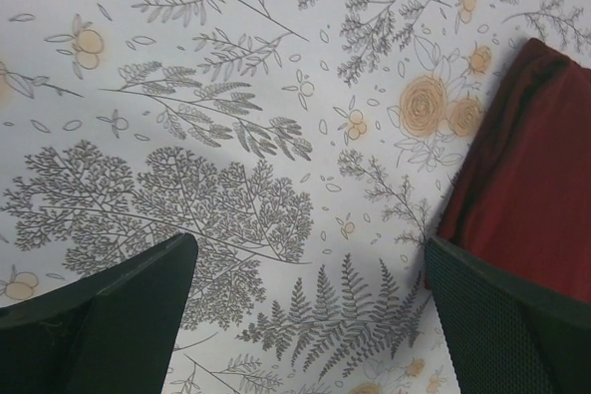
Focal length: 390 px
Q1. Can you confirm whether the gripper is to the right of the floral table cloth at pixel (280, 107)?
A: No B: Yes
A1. B: Yes

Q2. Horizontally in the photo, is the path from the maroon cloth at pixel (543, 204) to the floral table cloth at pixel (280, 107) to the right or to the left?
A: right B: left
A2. B: left

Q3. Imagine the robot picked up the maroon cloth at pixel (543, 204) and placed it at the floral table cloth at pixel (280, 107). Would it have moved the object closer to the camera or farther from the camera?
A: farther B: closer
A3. B: closer

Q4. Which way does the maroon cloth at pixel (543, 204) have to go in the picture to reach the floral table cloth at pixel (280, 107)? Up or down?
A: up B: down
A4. A: up

